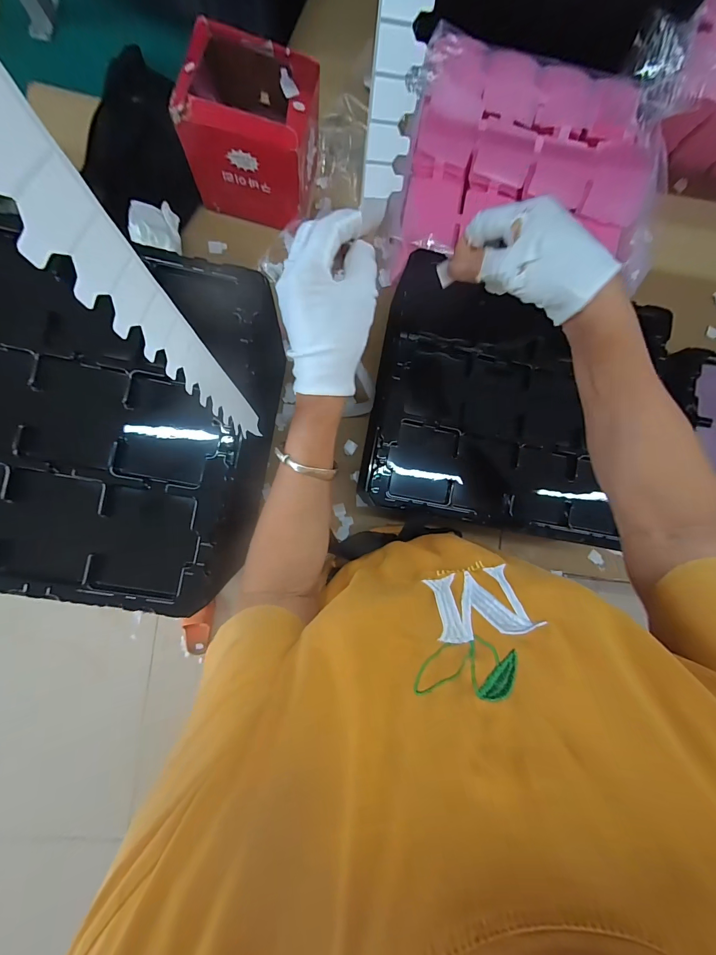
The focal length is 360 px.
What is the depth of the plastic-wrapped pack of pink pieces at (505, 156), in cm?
49.9
